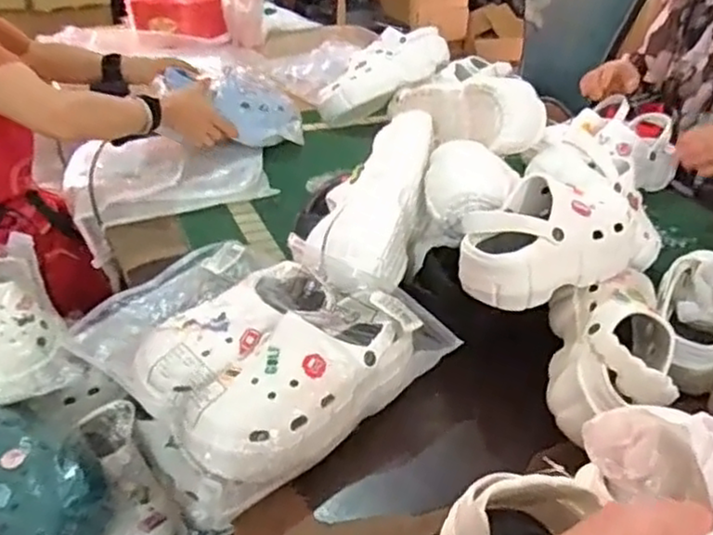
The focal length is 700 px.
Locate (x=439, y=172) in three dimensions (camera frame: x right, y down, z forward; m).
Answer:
(0.101, -0.115, 0.838)

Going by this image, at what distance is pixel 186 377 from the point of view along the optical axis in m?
0.693

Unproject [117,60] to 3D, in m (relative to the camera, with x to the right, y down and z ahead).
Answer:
(-0.448, -0.389, 1.339)

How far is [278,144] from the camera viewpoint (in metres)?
1.319

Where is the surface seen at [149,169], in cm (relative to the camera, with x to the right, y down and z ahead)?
(-35.4, -16.8, 121.5)

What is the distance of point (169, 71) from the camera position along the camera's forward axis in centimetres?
134.0

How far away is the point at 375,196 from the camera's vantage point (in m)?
0.814

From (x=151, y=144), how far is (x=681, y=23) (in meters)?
1.063

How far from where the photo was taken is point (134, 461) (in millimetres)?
877

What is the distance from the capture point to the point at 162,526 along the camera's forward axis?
835mm

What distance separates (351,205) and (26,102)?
1.764 ft

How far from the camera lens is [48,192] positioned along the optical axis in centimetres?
123.3

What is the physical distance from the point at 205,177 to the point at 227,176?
37 millimetres

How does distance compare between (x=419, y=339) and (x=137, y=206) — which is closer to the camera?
(x=419, y=339)

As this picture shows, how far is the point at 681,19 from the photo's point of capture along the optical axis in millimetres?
1370

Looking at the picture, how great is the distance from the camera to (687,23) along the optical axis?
1359mm

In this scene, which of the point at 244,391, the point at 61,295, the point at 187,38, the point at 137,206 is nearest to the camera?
the point at 244,391

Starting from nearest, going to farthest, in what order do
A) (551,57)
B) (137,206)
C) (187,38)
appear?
(137,206) < (187,38) < (551,57)

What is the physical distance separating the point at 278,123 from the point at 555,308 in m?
0.703

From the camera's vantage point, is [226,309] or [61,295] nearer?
[226,309]

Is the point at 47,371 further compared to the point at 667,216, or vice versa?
the point at 667,216

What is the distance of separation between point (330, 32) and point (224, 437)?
1.724 m

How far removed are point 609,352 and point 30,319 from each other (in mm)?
736
